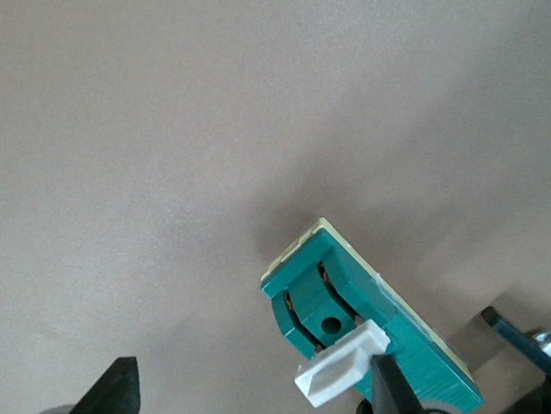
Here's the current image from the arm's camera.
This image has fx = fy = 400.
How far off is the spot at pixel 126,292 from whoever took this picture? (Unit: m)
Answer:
0.232
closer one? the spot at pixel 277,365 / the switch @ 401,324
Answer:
switch @ 401,324
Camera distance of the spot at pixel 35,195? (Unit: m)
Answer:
0.224
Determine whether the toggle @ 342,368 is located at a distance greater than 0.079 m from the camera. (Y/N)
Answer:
Y.
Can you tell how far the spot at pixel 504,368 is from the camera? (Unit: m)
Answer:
0.215
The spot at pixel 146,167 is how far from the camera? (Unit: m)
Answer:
0.213
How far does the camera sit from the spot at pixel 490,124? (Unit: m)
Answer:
0.188
